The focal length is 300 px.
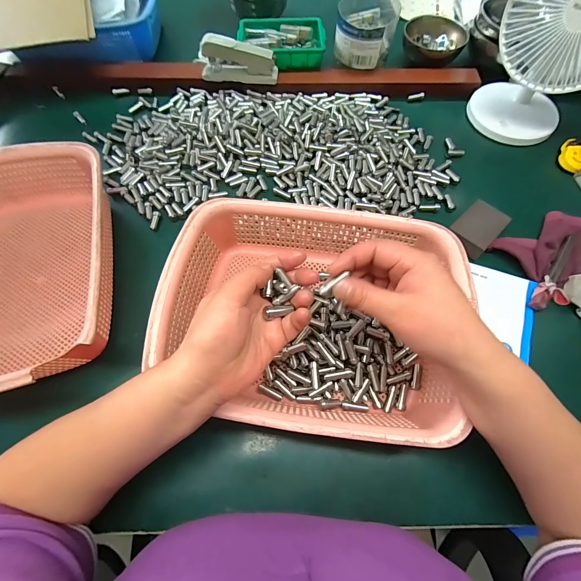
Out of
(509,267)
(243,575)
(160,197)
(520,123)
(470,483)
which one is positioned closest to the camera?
(243,575)

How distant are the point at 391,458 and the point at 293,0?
0.771m

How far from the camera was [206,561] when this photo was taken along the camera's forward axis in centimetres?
22.1

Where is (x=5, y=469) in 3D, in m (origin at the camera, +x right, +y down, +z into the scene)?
(-0.214, 0.135, 0.227)

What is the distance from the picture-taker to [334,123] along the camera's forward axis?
461mm

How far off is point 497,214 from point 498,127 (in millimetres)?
204

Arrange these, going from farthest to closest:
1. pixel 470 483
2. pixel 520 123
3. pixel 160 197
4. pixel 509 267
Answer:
pixel 520 123, pixel 160 197, pixel 509 267, pixel 470 483

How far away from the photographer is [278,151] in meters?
0.455

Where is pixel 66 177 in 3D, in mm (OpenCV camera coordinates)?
(-295, -149, 397)

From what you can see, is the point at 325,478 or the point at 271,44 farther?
the point at 271,44

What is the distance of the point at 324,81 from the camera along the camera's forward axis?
0.506 m

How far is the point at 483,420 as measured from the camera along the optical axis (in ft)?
0.754

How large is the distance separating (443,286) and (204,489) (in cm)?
28.3

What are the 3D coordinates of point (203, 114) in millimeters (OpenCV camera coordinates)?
(-137, -276, 474)

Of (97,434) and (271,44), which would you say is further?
(271,44)

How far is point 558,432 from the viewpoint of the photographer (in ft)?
0.700

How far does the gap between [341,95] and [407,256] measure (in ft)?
1.340

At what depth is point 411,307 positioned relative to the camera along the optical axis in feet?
0.696

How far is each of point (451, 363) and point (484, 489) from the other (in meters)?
0.168

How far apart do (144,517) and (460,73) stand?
766 mm

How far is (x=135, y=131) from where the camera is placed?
0.468 meters

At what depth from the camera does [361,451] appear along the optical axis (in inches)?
11.88

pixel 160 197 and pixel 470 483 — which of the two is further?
pixel 160 197
